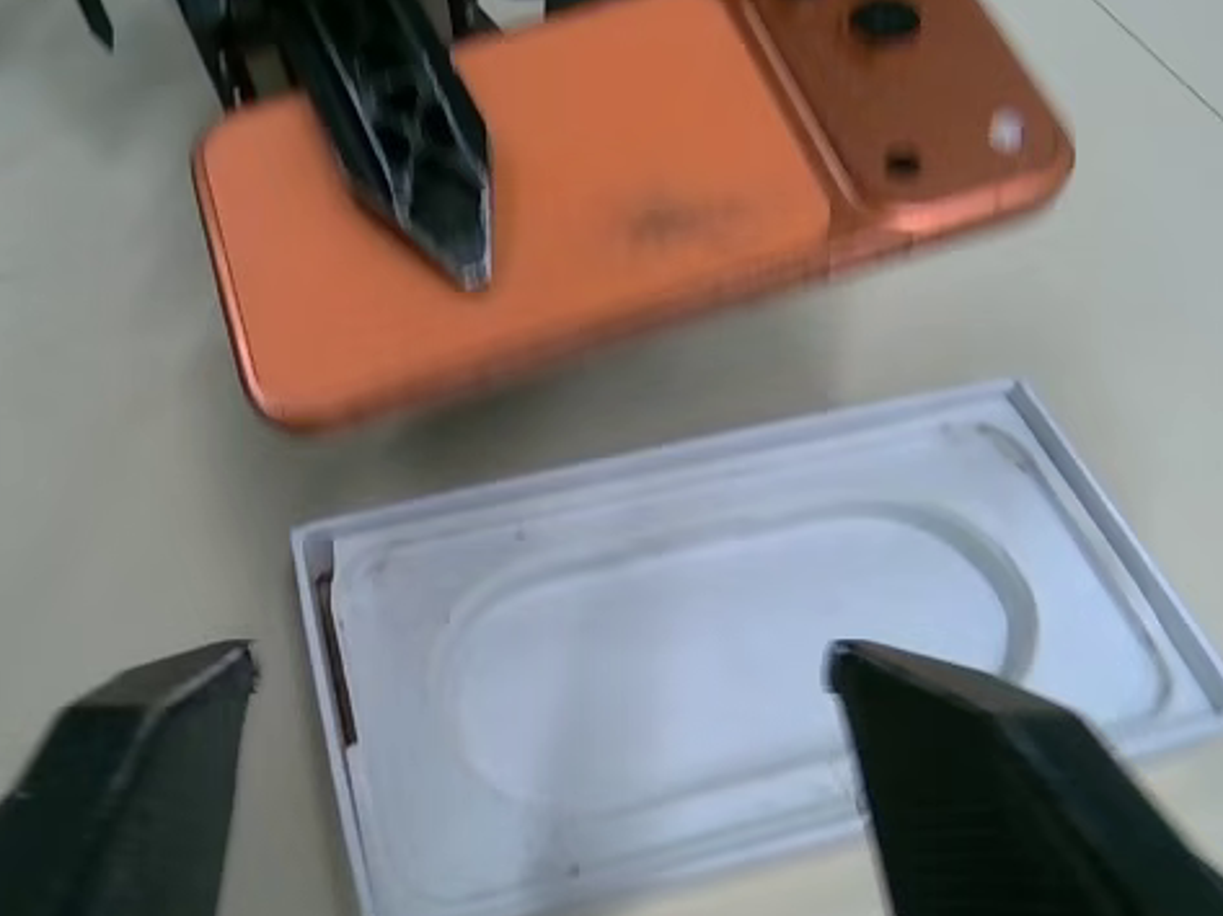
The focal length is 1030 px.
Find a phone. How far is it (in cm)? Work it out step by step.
Position in the image: (735, 135)
Edge pixels: (220, 290), (1011, 54)
Apparent size = sqrt((1011 - 220)^2 + (290 - 54)^2) = 825 px
Physical size ≈ 15.2 cm
Distance from the camera = focal length * physical size / apparent size = 1030 * 15.2 / 825 = 19.0 cm
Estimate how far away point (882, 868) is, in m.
0.091
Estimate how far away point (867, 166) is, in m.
0.182
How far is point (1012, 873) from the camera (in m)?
0.069
